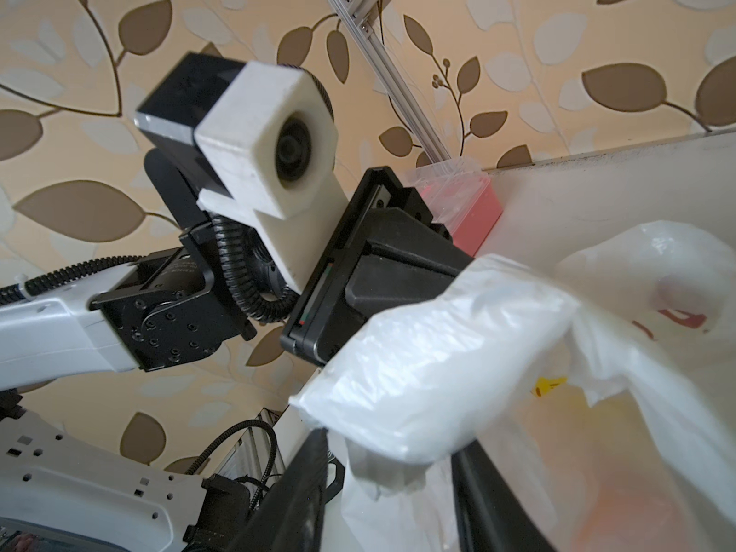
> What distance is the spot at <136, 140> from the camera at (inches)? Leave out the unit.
22.0
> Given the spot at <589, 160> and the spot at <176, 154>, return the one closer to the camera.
spot at <176, 154>
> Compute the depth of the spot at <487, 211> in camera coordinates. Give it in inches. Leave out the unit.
21.8
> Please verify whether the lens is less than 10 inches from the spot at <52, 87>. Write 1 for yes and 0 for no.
0
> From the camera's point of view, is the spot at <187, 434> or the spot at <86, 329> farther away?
spot at <187, 434>
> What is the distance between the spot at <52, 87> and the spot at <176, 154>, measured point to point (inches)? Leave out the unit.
25.2
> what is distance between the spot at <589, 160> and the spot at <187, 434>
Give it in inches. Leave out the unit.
35.8
